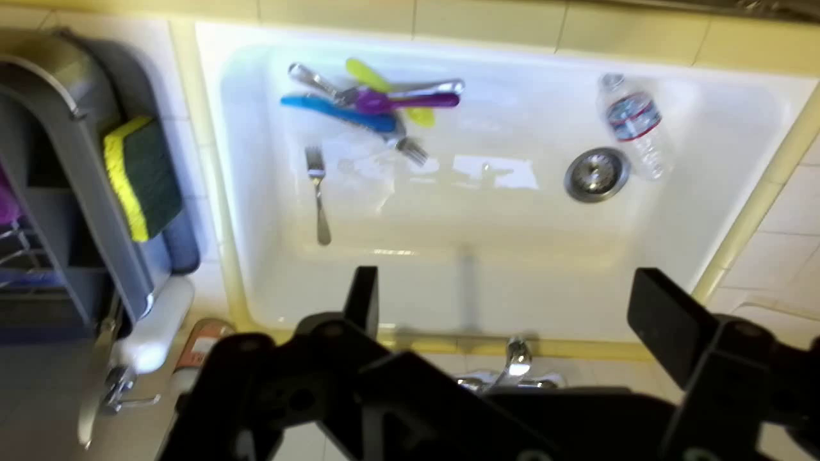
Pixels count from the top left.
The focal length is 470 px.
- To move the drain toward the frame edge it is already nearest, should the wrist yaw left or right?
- left
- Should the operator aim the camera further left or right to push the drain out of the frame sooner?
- left
